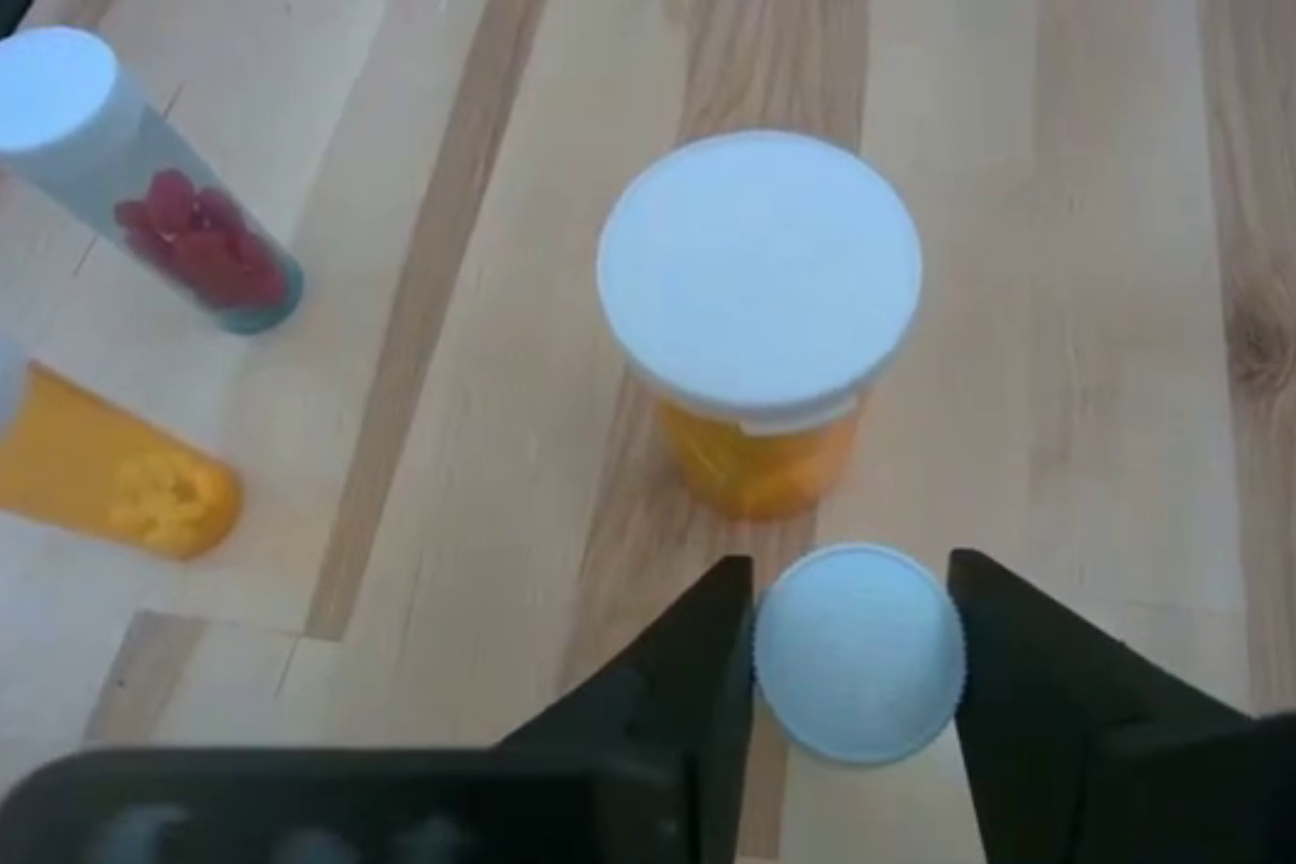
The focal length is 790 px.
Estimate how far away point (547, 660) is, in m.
0.155
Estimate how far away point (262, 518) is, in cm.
16.5
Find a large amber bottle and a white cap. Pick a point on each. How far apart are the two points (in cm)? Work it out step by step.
Large amber bottle: pixel (760, 269), depth ≈ 10.8 cm
White cap: pixel (857, 657), depth ≈ 9.7 cm
Gap in the image plane ≈ 5.2 cm
Depth gap = 10.8 − 9.7 = 1.1 cm
Total distance = √(gap in the image plane² + depth gap²) = √(5.2² + 1.1²) = 5.3 cm
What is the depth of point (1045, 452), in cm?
17.1
